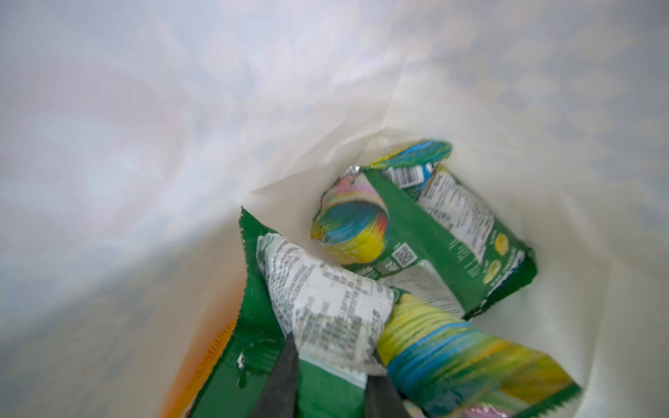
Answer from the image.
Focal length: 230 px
What distance is the spot at pixel (252,236) from the camera at? [centimetres] Round it. Use a full sentence.
The spot at pixel (252,236) lies at roughly 10 centimetres from the camera.
What is the distance between the camera and the white-labelled packet near (326,307)? [centimetres] Round it. Use a full sentence.
Looking through the camera, the white-labelled packet near (326,307) is about 8 centimetres away.
What's the depth to the spot at pixel (401,117)? [centimetres] Round it. Use a full sentence.
The spot at pixel (401,117) appears at a camera distance of 16 centimetres.
the depth at the spot at pixel (309,280)? [centimetres] Round it. Use a full sentence.
Measured from the camera, the spot at pixel (309,280) is 8 centimetres away.
Distance of the spot at pixel (260,277) from the lens? [centimetres] Round it. Use a full sentence.
The range from the camera to the spot at pixel (260,277) is 9 centimetres.
ok so the spot at pixel (373,333) and the spot at pixel (529,249), which one is further away from the camera in this shot
Use a full sentence.
Of the spot at pixel (373,333) and the spot at pixel (529,249), the camera is farther from the spot at pixel (529,249).
quick q: the spot at pixel (443,170) under 40 centimetres from the cam? Answer yes or no.
yes
I need the actual distance from the white-labelled packet near (326,307) to the spot at pixel (252,236), not the on-screen one. [centimetres] Round it. Use a full sentence.
distance from the white-labelled packet near (326,307) to the spot at pixel (252,236) is roughly 4 centimetres
